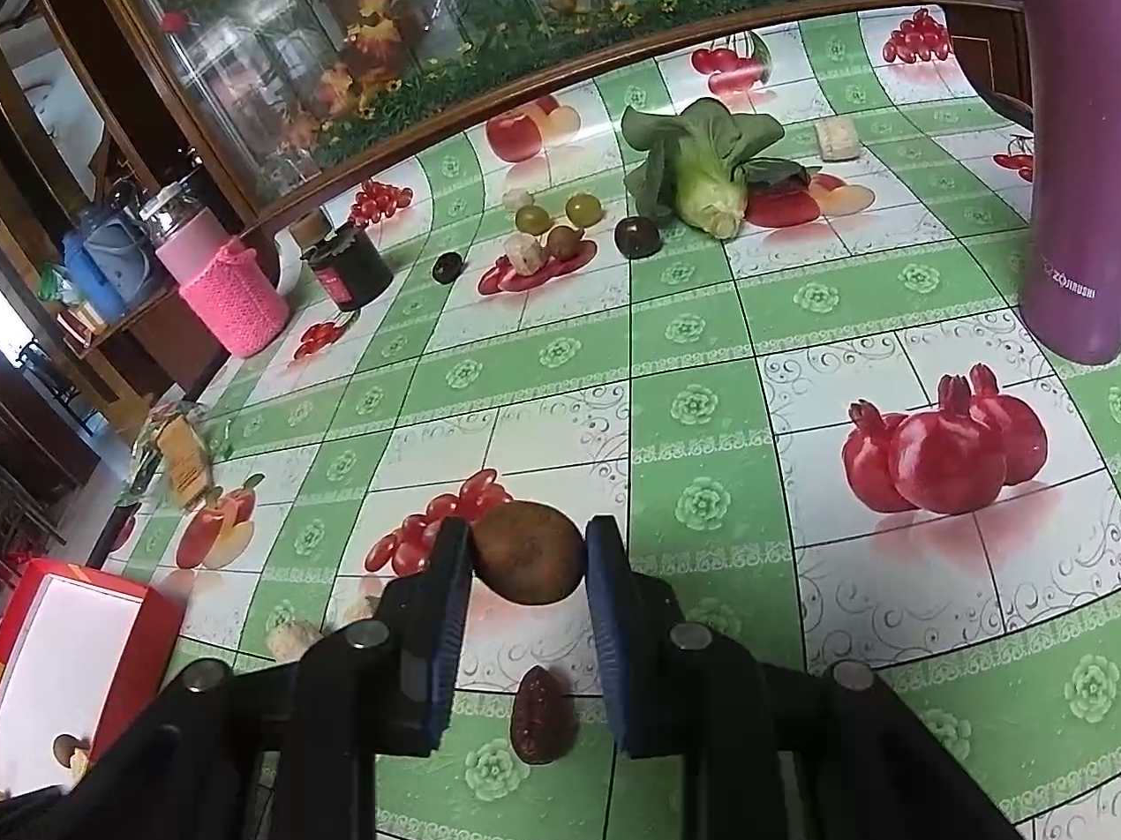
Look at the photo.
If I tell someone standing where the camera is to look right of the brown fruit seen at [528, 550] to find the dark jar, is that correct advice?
No.

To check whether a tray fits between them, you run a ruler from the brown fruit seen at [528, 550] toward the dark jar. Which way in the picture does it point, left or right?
Left.

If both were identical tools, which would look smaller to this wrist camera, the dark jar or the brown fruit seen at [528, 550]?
The dark jar.

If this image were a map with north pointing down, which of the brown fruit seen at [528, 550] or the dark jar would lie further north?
The brown fruit.

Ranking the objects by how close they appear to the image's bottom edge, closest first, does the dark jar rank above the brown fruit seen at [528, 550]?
No.

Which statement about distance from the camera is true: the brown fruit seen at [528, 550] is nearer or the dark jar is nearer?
The brown fruit is nearer.

